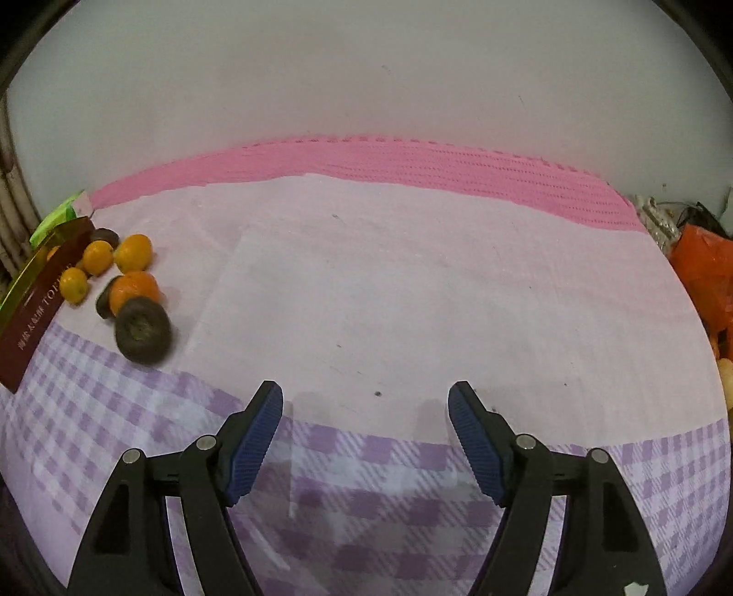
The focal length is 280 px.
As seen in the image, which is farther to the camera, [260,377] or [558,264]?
[558,264]

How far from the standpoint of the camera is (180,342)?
0.151 m

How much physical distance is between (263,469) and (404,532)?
68mm

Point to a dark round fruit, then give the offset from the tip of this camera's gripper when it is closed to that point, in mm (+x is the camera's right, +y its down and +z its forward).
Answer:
[142,330], offset (-132, -25, -1)

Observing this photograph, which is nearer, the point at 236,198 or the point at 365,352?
the point at 365,352

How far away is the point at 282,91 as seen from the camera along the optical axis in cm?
32.5

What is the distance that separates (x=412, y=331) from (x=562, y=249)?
17.9 centimetres

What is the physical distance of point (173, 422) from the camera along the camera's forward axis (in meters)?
0.114

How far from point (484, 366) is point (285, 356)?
0.353 ft

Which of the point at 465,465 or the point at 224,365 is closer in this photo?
the point at 465,465

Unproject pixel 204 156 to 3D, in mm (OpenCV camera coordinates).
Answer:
(-290, -280, 395)

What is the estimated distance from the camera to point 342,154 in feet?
1.088

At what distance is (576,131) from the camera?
0.282m

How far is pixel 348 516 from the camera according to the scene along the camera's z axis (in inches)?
3.80

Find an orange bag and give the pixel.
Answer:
(701, 262)

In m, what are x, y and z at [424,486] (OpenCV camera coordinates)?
(0.026, 0.076, 0.104)

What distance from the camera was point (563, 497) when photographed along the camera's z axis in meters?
0.089

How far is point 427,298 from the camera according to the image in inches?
6.79

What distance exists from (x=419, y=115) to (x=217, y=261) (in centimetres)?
34.4
